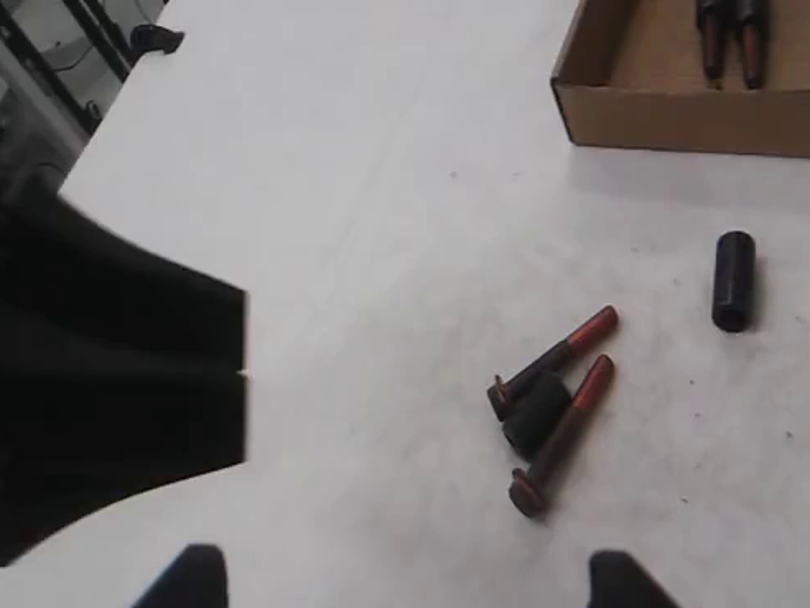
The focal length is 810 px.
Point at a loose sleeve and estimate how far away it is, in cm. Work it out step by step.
Pixel: (733, 280)
Endpoints: (733, 231), (733, 332)
Size in pixels = 332 - 231 = 101 px
Real size ~ 4.3 cm
Depth = focal length * real size / size in pixels = 810 * 4.3 / 101 = 34.5 cm
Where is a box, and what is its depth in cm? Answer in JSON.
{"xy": [695, 124], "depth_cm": 38.1}
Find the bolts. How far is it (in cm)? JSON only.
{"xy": [572, 424], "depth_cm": 34.5}
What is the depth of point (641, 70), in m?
0.43
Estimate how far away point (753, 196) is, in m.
0.38
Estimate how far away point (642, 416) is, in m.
0.35
